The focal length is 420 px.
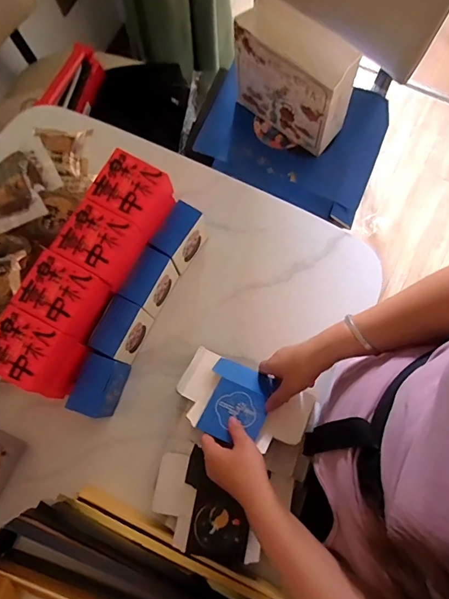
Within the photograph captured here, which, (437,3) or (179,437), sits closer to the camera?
(179,437)

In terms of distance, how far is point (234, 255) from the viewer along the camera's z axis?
0.726m

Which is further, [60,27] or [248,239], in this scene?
[60,27]

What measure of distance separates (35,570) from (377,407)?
42.8cm

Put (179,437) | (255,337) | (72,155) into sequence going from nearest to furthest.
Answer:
(179,437) < (255,337) < (72,155)

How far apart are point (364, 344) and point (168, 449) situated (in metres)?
0.329

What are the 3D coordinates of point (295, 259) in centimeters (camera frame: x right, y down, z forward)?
(12.4, -6.5, 71.6)

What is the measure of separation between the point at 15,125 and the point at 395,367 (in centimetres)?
78.7

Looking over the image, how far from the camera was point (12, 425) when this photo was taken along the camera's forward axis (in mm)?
673

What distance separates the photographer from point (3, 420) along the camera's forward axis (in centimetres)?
67.0

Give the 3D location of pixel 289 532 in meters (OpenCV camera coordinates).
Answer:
(0.074, 0.260, 0.439)

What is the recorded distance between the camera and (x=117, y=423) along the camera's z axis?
0.665m

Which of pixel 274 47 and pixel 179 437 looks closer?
pixel 179 437

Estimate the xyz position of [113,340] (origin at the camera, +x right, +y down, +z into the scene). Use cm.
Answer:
(-16.0, 6.4, 61.1)

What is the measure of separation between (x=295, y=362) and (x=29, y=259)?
1.534ft

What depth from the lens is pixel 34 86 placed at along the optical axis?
131.9 centimetres

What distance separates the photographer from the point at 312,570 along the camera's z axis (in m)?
0.410

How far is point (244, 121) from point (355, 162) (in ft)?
0.976

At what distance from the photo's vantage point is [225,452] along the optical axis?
0.519 meters

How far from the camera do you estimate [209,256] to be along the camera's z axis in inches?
28.51

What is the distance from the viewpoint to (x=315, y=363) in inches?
20.31

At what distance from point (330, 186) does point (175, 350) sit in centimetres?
59.7

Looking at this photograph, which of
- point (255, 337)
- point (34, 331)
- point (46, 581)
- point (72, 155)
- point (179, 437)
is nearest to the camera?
point (46, 581)
